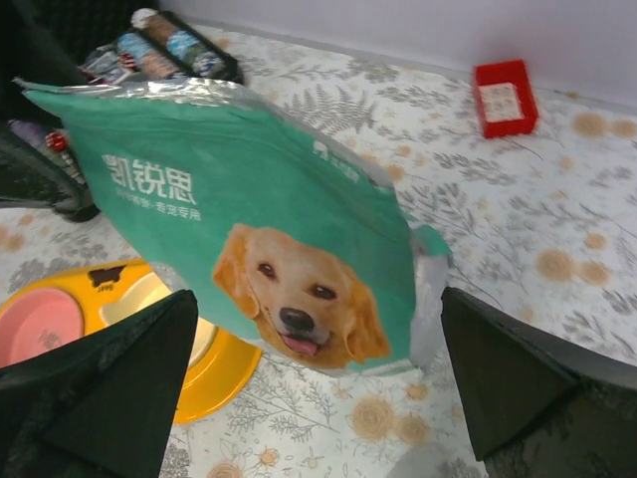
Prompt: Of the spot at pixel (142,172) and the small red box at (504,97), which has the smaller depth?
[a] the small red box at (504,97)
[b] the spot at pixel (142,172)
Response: b

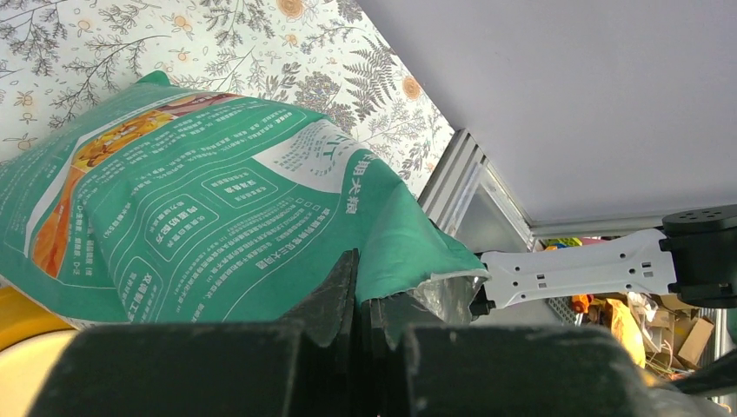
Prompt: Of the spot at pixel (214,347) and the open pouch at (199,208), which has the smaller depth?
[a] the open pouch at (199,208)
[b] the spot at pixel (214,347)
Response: b

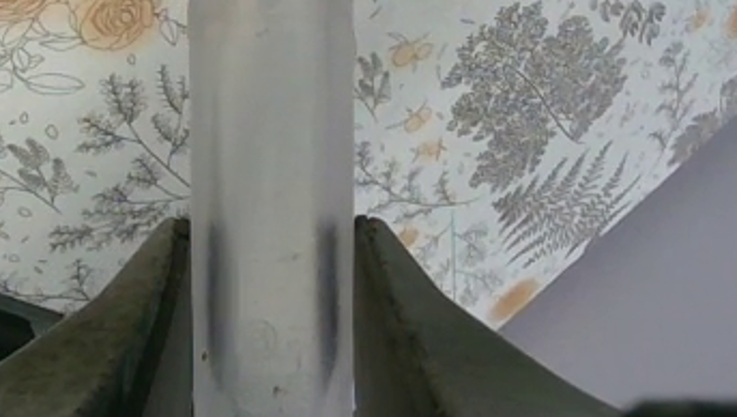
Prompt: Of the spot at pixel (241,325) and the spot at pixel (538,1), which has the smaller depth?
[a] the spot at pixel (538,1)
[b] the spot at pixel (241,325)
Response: b

